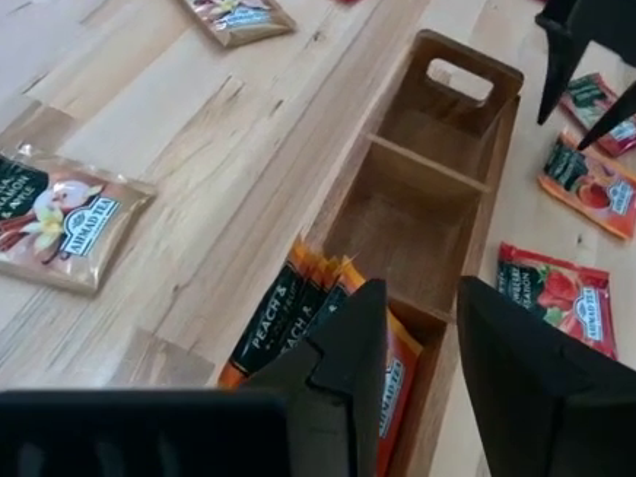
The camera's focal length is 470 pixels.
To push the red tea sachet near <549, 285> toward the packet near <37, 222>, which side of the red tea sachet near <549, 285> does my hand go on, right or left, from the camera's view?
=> right
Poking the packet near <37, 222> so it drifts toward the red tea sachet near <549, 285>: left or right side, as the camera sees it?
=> left
